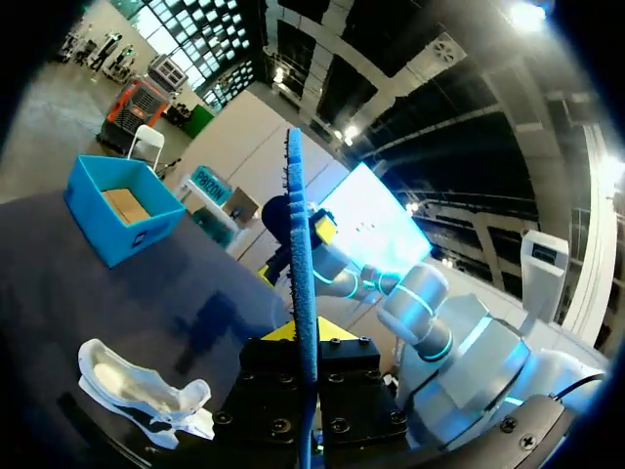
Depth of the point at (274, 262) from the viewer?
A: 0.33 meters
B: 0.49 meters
A
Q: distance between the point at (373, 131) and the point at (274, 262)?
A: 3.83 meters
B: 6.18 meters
B
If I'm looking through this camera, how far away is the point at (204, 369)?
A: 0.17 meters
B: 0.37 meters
B
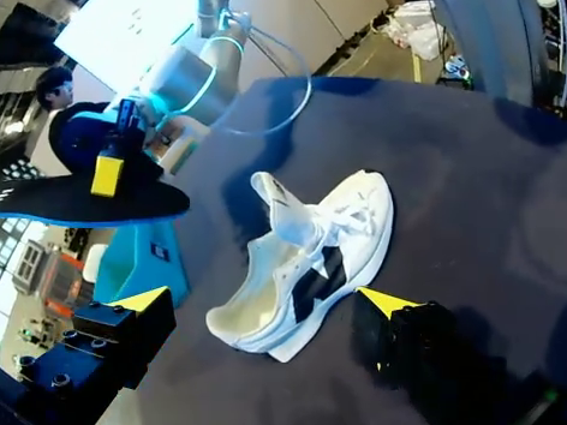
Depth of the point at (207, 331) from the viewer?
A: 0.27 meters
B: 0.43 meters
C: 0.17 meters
B
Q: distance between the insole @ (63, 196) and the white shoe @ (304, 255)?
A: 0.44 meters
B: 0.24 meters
B
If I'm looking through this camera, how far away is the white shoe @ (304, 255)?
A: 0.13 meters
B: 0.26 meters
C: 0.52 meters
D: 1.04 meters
B
